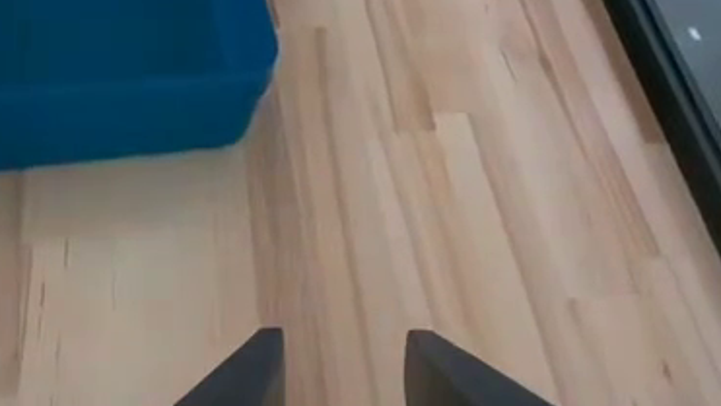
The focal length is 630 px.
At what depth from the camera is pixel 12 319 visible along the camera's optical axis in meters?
0.27

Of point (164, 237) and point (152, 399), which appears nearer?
point (152, 399)

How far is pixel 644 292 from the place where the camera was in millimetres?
368

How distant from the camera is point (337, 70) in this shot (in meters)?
0.39

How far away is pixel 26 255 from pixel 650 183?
361mm

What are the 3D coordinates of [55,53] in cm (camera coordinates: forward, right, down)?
(35.0, -17.5, -8.6)

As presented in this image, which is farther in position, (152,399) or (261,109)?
(261,109)

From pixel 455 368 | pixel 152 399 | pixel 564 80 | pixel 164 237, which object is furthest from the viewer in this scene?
pixel 564 80

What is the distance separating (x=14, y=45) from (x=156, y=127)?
116mm

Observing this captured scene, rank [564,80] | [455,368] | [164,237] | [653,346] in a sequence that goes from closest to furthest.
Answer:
[455,368] → [164,237] → [653,346] → [564,80]

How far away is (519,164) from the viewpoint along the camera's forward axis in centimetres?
39.1

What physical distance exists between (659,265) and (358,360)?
0.631ft

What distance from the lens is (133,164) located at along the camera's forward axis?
1.072 feet

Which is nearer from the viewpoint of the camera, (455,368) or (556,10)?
(455,368)

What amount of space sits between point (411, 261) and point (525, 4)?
229 millimetres

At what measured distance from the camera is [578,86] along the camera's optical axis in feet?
1.43

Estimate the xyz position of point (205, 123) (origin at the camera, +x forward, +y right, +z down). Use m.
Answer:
(0.317, -0.079, -0.040)

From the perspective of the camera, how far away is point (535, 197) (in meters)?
0.38

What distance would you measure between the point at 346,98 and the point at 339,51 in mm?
36

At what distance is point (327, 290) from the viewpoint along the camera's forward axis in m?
0.32

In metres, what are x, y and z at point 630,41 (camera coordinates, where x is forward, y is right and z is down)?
(0.462, 0.184, -0.110)

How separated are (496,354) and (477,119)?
149mm

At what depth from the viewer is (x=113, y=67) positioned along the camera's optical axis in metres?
0.35
